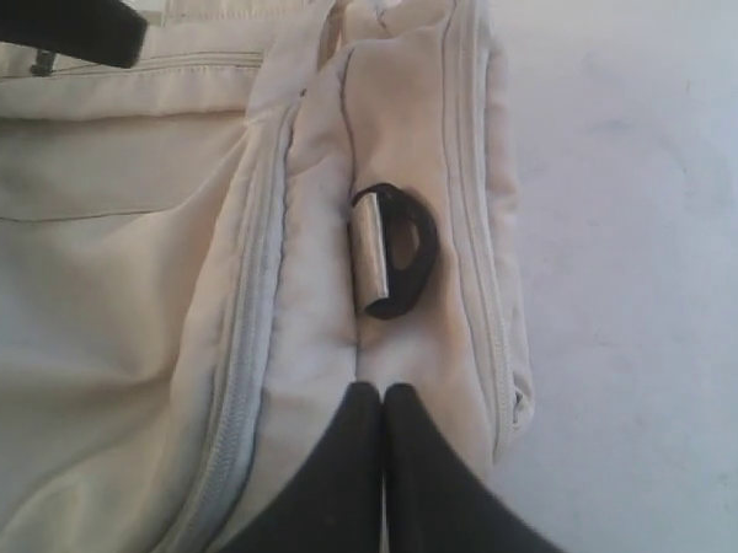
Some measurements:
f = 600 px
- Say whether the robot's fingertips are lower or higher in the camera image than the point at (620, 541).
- Higher.
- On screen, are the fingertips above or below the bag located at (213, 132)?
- Below.
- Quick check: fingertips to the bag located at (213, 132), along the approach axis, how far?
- About 9.8 inches.
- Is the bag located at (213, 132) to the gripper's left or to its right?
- Left.
